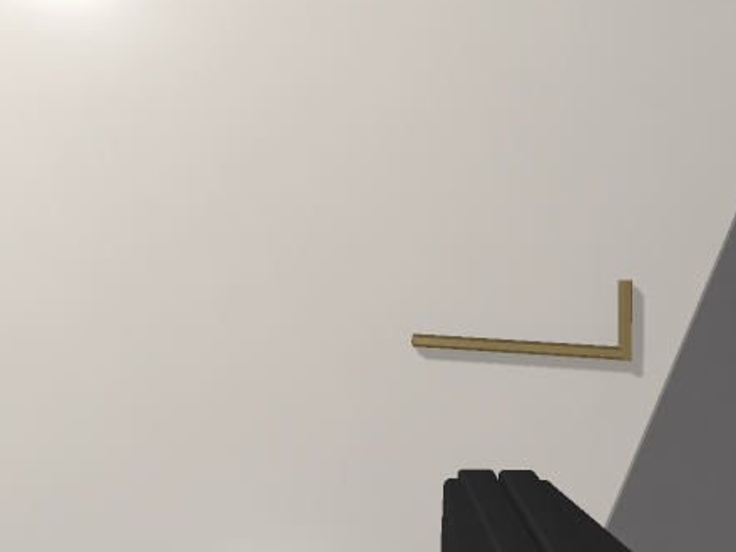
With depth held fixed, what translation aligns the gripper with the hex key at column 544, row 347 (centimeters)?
3.9 right, then 0.7 up
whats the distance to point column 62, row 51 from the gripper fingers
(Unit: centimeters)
19.8
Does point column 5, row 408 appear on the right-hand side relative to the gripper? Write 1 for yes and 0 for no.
0
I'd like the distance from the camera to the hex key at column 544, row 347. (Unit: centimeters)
16.5
